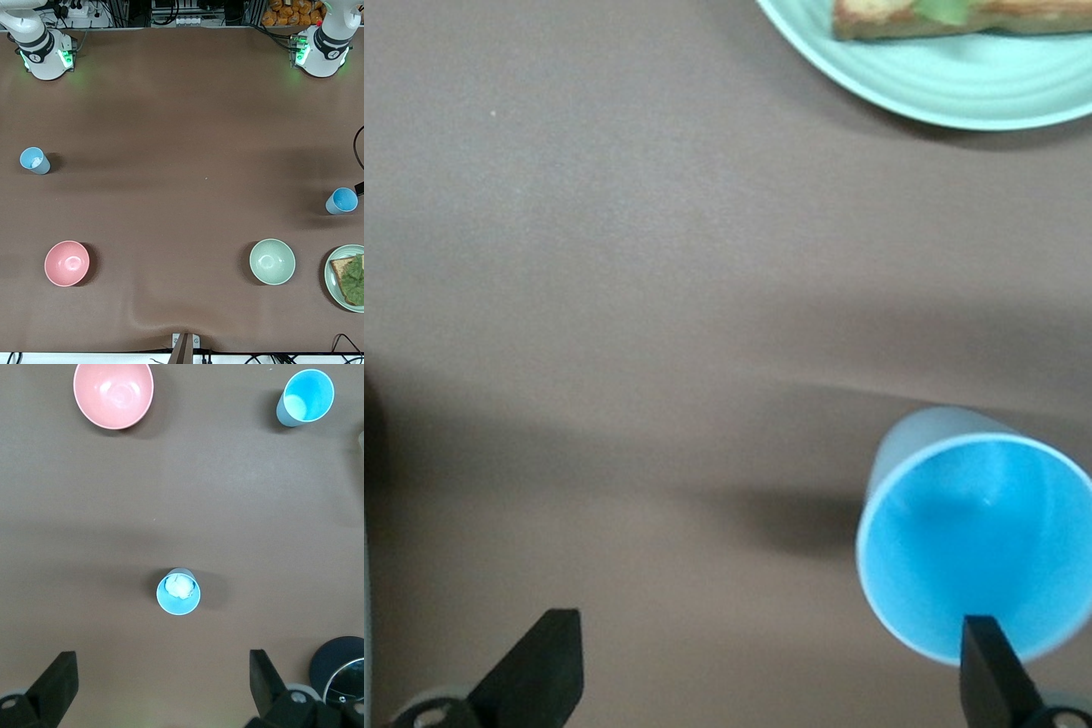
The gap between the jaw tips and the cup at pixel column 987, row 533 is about 5.3 inches.
